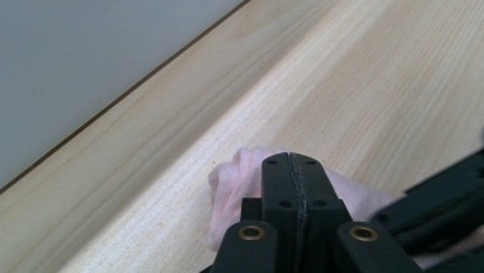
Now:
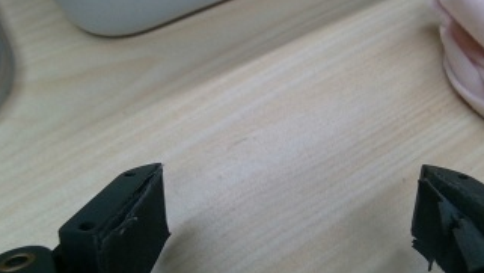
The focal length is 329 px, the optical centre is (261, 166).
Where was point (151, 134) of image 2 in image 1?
out of view
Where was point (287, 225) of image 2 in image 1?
out of view
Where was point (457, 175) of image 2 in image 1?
on the gripper
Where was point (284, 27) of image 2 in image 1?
[39, 258]
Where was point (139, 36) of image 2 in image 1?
out of view
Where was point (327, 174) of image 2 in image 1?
out of view
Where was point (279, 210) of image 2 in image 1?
out of view
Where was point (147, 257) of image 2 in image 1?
on the gripper
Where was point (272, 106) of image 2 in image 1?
out of view
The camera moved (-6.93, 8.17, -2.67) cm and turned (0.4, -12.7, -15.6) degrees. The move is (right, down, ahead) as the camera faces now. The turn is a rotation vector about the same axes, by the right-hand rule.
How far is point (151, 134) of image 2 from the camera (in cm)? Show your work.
In image 1: out of view, so can't triangulate
Depth by eye ≈ 12.8 cm
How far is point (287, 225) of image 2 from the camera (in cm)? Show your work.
In image 1: out of view, so can't triangulate
Depth by eye ≈ 11.0 cm
